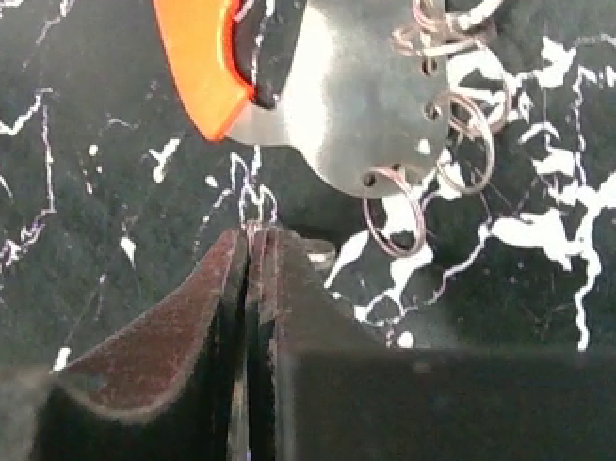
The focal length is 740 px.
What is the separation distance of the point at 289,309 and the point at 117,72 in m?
0.15

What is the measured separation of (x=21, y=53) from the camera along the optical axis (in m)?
0.25

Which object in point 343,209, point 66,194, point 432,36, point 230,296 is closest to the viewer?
point 230,296

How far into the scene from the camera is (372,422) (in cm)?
3.6

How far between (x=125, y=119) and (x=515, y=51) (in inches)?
4.87

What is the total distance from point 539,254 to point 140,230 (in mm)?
125

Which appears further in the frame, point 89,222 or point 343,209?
point 89,222

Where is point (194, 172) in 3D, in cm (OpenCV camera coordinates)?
(-3.4, -1.8, 21.9)

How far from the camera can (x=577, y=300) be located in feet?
0.55

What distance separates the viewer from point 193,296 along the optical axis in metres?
0.10

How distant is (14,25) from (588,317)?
0.21 metres

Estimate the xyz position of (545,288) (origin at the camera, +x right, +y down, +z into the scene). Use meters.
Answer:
(0.054, 0.013, 0.170)

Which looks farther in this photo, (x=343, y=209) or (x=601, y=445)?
(x=343, y=209)

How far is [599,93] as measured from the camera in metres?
0.15

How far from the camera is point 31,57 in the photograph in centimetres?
24.9

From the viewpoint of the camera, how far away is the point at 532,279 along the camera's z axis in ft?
0.56

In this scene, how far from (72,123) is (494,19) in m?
0.14

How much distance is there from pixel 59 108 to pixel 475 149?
0.477 feet

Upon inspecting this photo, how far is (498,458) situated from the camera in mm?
33

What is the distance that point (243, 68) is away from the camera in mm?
203

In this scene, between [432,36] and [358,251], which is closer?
[432,36]

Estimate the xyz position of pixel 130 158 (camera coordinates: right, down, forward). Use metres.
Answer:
(-0.056, -0.023, 0.232)

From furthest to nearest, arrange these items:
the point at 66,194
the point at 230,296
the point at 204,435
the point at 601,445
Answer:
1. the point at 66,194
2. the point at 230,296
3. the point at 204,435
4. the point at 601,445
